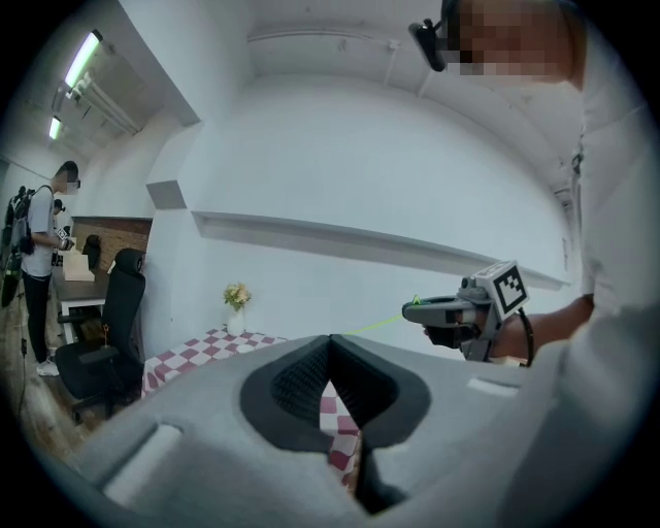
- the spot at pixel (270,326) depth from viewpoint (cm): 93.9
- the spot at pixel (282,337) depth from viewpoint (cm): 93.4
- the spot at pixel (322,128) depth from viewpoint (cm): 88.4
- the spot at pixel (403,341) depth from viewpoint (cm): 95.1
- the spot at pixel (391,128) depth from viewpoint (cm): 89.6
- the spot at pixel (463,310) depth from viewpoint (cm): 17.7
